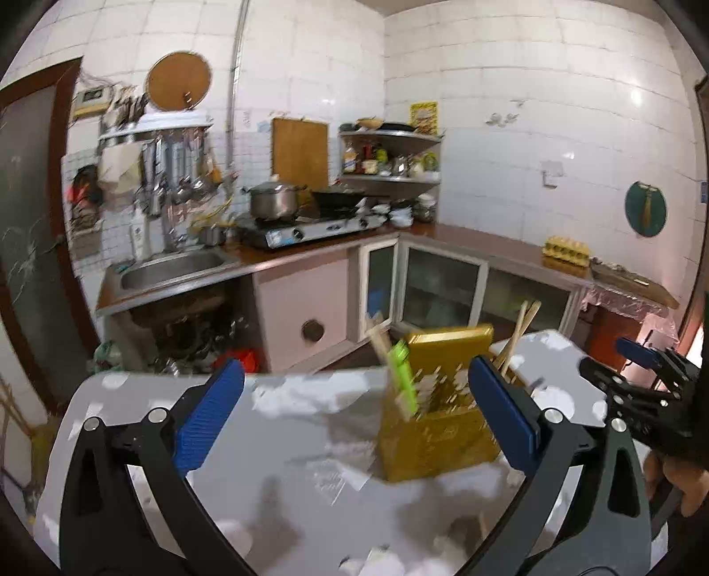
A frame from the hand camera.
- pixel x=255, y=462 depth (millimetres): 269
- further back: pixel x=462, y=159 or pixel x=286, y=259: pixel x=462, y=159
- pixel x=286, y=259 ↔ pixel x=363, y=251 distance (millimetres): 465
- farthest of pixel x=190, y=430 and pixel x=512, y=306: pixel x=512, y=306
